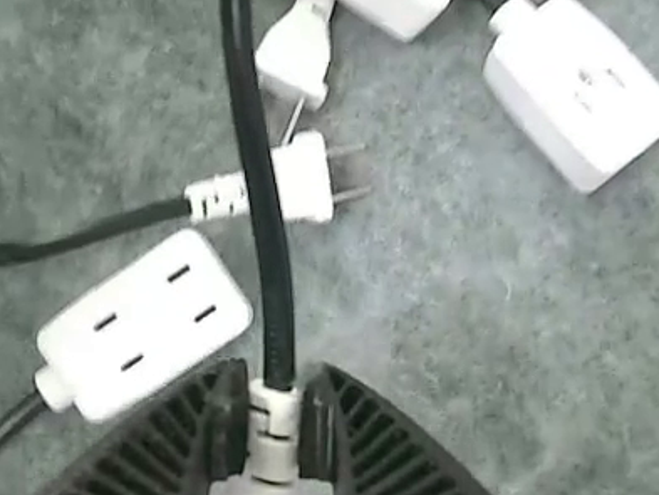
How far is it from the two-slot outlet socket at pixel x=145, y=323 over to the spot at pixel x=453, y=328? Roughly 8.8 centimetres
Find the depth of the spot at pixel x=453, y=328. Roughly 22.1 centimetres
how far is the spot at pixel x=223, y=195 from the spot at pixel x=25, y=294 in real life Roughly 6.1 centimetres
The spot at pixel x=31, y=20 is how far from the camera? Roughly 21.2 centimetres
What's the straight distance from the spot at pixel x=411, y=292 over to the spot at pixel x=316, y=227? Roughly 3.4 centimetres
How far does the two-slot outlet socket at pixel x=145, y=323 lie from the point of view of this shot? Roughly 19.2 centimetres
